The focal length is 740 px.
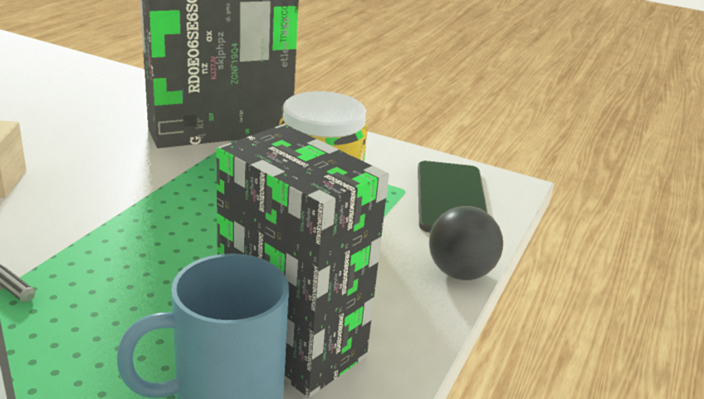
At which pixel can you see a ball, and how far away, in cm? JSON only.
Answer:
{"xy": [466, 243], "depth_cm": 63.3}

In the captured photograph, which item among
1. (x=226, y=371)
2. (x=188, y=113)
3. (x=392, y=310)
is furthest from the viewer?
(x=188, y=113)

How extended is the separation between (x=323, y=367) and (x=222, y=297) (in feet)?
0.288

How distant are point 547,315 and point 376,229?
4.193 feet

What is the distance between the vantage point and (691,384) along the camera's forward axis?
1.525 metres

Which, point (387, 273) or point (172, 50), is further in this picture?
point (172, 50)

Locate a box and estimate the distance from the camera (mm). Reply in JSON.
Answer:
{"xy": [309, 239], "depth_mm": 469}

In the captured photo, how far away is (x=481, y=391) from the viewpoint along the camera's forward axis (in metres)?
1.455

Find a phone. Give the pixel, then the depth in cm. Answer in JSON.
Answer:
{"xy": [447, 189], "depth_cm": 80.4}

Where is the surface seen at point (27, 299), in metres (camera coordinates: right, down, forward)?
(-0.259, 0.080, 0.590)

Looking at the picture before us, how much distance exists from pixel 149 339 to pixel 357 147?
0.809 feet

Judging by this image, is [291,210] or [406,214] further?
[406,214]

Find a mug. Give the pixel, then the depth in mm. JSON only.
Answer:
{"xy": [216, 343], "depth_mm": 450}

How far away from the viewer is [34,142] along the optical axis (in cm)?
83.8

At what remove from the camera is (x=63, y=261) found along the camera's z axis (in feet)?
2.124

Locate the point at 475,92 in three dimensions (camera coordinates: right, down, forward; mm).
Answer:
(483, -418, 2889)

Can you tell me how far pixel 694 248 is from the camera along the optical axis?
2001mm

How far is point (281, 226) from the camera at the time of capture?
1.590 ft

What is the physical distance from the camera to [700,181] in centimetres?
236.3

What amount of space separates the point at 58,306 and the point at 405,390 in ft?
0.938

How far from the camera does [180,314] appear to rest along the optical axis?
1.488 feet
